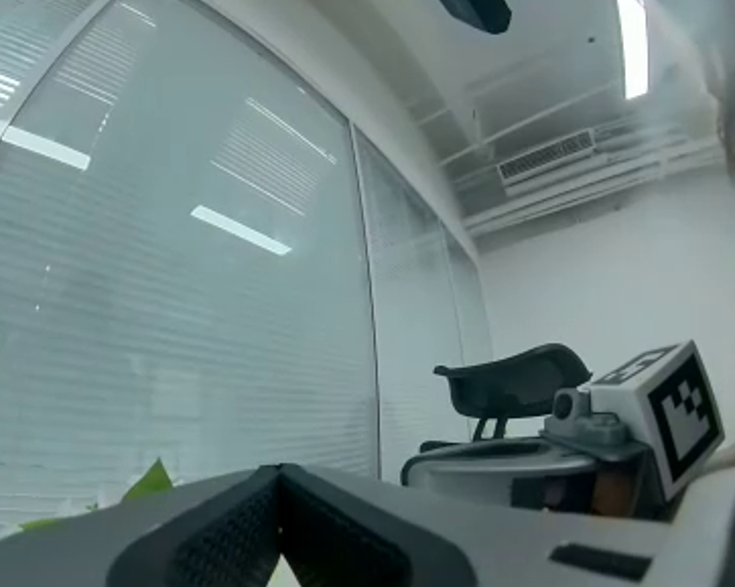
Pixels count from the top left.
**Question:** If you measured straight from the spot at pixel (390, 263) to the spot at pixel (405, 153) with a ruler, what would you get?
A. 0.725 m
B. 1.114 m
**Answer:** B

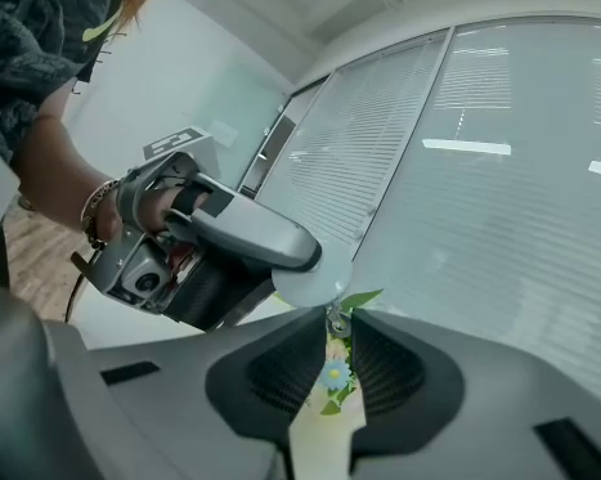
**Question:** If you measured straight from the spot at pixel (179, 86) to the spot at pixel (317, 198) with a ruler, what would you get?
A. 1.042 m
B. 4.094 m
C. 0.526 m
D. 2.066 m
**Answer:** D

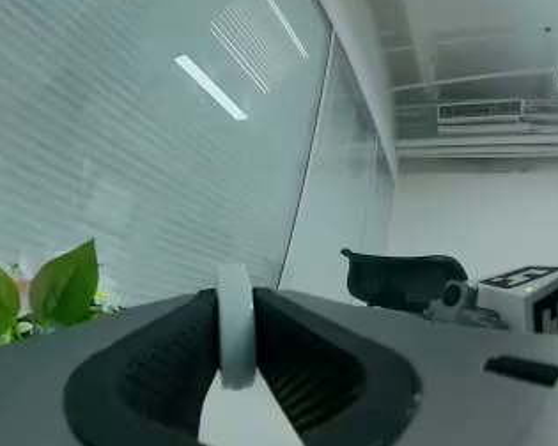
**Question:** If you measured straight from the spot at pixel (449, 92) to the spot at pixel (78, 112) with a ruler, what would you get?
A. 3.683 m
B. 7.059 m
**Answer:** A

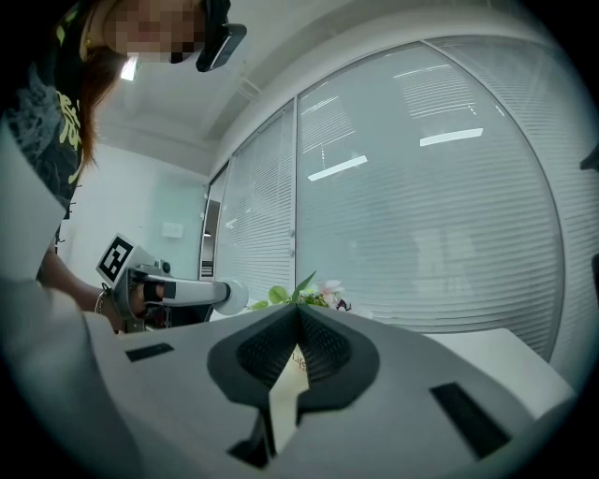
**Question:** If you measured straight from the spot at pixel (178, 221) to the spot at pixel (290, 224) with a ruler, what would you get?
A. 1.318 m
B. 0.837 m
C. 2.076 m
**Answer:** C

